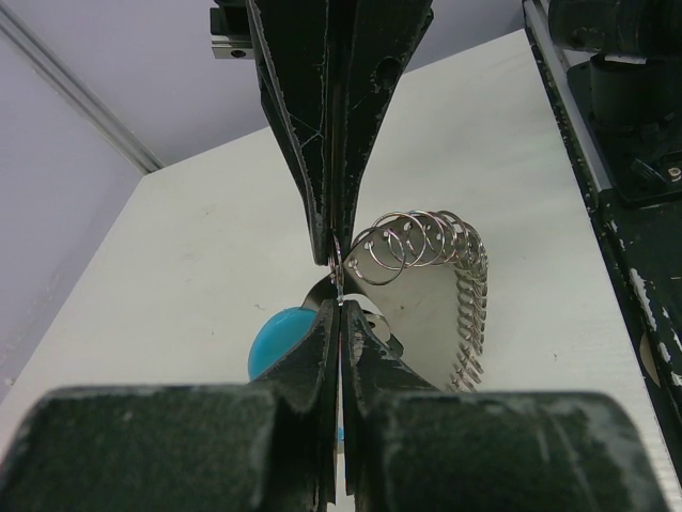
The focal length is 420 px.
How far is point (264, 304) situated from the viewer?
16.75 inches

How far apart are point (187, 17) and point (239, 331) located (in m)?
0.505

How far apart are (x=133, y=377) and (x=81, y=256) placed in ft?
1.132

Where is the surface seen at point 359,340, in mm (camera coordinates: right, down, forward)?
(5, 21, 104)

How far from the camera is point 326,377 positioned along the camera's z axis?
0.271 feet

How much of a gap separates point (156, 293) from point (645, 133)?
538 mm

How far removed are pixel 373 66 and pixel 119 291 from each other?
568mm

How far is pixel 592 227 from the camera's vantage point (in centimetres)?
31.2

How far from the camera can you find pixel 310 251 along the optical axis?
17.51 inches

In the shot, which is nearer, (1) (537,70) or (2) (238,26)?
(2) (238,26)

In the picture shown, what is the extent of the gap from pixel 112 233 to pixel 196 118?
0.255 metres

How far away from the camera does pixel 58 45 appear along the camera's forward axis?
0.685m

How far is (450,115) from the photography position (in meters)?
0.479

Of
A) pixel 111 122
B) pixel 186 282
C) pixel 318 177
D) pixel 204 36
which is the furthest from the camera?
pixel 111 122

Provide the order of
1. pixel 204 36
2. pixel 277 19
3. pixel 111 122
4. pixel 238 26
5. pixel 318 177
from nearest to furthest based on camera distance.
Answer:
1. pixel 277 19
2. pixel 318 177
3. pixel 238 26
4. pixel 204 36
5. pixel 111 122

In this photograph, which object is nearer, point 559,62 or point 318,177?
point 318,177

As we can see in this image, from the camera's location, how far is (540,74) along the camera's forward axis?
1.488 ft

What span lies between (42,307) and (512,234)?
0.663 m

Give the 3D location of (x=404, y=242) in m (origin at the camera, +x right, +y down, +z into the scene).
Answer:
(0.025, -0.005, 0.165)

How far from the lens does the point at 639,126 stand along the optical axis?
1.057 ft

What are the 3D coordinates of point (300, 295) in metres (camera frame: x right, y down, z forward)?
(-0.039, 0.039, 0.409)

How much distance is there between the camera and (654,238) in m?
0.281

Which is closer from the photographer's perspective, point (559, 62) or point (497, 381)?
point (497, 381)
